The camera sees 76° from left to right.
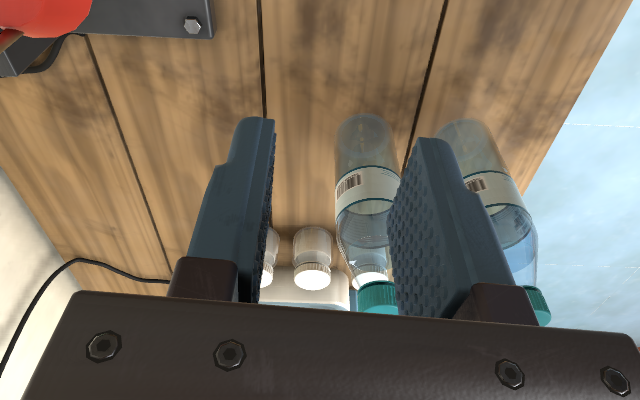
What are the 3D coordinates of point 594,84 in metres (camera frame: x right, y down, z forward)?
(0.869, -0.366, 1.305)

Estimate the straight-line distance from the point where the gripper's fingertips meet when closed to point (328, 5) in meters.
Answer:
0.25

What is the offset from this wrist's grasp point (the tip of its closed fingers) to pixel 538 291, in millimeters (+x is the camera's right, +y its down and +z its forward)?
(147, 72, 156)

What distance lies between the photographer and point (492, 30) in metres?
0.34

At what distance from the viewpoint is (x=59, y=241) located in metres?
0.55

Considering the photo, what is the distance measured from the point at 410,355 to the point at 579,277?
7.898 feet

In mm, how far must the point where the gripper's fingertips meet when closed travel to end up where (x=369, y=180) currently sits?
204

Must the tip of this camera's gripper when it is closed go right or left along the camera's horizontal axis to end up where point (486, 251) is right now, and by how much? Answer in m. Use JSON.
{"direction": "right", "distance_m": 0.031}

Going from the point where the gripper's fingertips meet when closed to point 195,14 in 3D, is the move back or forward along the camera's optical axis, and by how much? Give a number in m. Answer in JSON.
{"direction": "forward", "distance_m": 0.188}

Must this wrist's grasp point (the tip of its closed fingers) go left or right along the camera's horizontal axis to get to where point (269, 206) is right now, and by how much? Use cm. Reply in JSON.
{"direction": "left", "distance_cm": 2.1}

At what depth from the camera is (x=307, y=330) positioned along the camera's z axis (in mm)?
65

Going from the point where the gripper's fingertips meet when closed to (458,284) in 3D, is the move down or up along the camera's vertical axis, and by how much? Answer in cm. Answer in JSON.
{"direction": "down", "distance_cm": 2.5}

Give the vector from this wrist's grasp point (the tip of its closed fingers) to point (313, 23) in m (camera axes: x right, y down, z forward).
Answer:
(-0.011, -0.139, 0.212)

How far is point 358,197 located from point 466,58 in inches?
6.42

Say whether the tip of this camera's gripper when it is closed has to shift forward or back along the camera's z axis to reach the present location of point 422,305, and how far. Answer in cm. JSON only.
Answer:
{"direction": "back", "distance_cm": 2.9}

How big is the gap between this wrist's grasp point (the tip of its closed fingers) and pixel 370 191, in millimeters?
195

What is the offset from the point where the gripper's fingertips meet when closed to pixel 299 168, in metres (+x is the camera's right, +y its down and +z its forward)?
(-0.028, -0.027, 0.326)

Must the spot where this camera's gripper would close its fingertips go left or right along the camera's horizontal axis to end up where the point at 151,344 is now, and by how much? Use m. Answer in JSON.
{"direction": "left", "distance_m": 0.030}

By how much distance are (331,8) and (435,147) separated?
0.26m

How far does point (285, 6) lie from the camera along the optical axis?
0.33m
